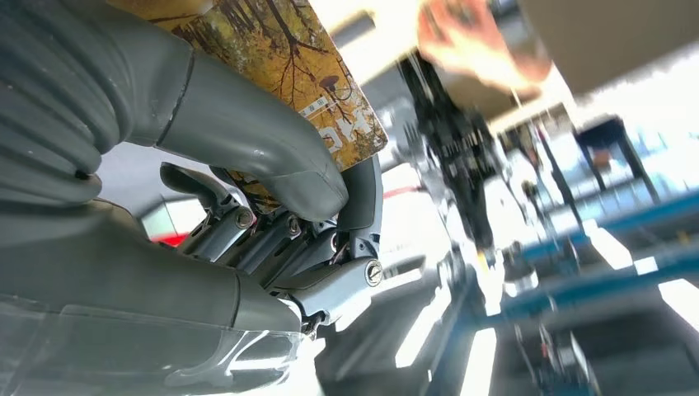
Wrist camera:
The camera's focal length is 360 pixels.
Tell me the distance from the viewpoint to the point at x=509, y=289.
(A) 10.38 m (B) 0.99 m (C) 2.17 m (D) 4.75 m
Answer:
C
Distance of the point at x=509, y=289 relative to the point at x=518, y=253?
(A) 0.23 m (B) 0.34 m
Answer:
A
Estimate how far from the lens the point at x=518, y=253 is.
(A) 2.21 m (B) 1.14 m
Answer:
A
